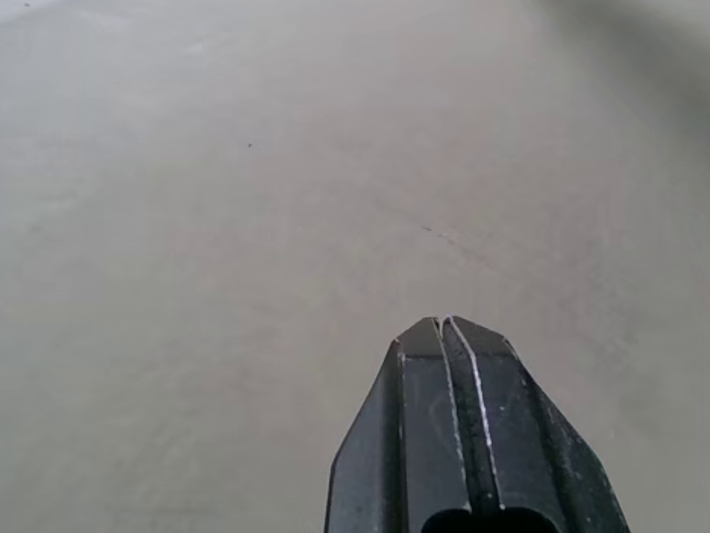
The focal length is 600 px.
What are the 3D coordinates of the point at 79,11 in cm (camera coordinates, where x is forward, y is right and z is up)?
(24.7, -10.8, 10.0)

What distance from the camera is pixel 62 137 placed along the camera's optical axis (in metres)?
0.199

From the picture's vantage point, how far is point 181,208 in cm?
19.5

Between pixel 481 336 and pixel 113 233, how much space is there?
0.135 metres

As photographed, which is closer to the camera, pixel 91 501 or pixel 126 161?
pixel 91 501

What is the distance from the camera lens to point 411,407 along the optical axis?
0.220 ft

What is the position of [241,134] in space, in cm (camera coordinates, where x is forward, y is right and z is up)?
(22.6, -4.1, 4.8)

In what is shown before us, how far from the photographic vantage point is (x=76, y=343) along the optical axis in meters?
0.151

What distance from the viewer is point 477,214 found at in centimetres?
23.1

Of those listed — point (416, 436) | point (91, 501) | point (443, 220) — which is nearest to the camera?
point (416, 436)

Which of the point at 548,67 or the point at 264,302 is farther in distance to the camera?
the point at 548,67

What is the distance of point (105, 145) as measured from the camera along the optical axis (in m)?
0.204

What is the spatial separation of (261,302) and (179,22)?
14.7 centimetres

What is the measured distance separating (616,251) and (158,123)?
181 mm

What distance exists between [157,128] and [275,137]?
42 mm

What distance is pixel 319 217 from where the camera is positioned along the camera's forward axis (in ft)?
0.686

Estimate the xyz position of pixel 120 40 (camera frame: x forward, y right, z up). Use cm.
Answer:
(24.3, -9.1, 8.8)

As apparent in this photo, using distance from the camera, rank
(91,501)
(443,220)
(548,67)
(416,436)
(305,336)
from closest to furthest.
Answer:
(416,436)
(91,501)
(305,336)
(443,220)
(548,67)

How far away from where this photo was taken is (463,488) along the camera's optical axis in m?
0.059

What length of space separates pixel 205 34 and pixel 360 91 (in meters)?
0.069

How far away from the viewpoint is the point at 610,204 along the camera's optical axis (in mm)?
255

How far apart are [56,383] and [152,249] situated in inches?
2.00

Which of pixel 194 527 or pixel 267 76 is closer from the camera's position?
pixel 194 527
